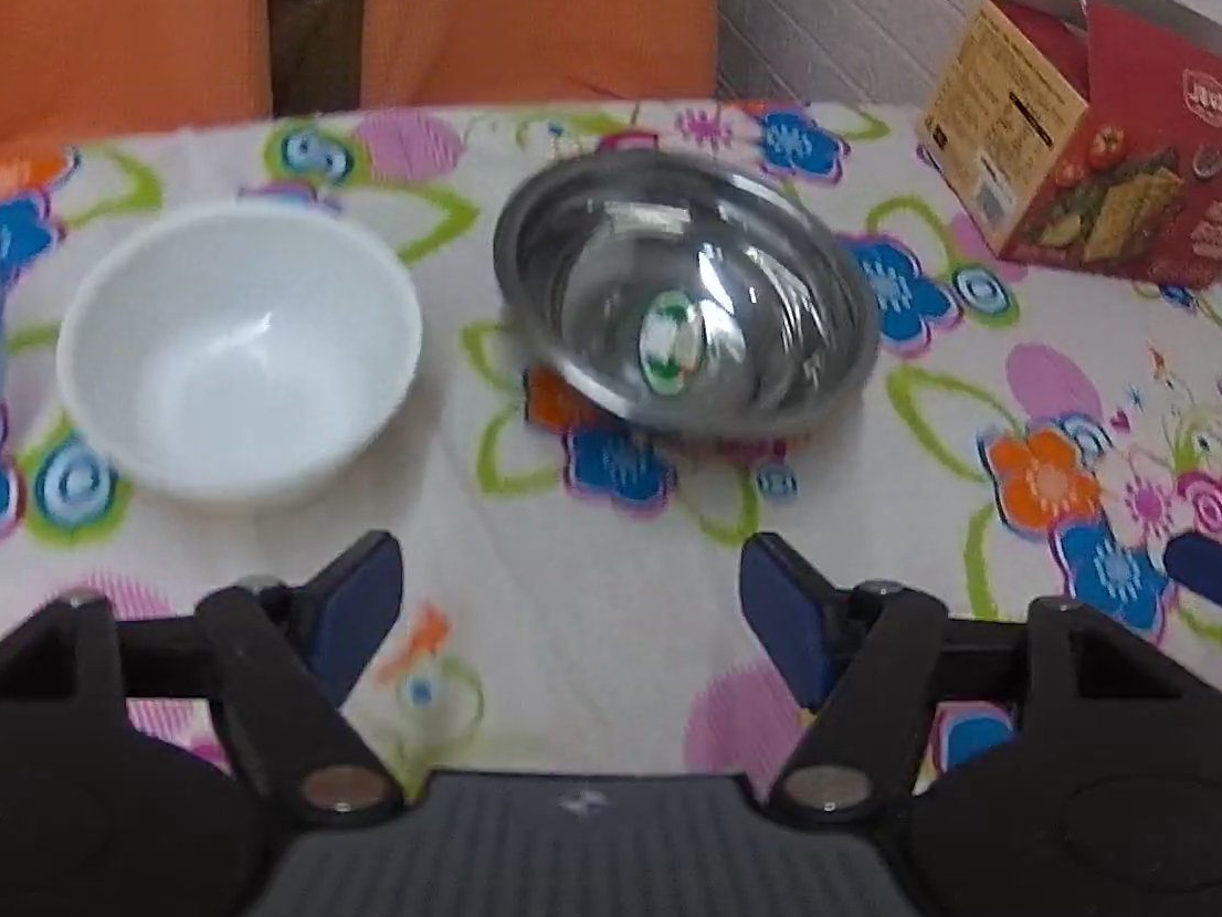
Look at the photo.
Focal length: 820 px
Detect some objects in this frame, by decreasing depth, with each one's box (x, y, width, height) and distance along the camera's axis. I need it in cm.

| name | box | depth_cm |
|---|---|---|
| stainless steel bowl | [494, 149, 384, 291] | 32.8 |
| white bowl | [56, 201, 366, 304] | 28.2 |

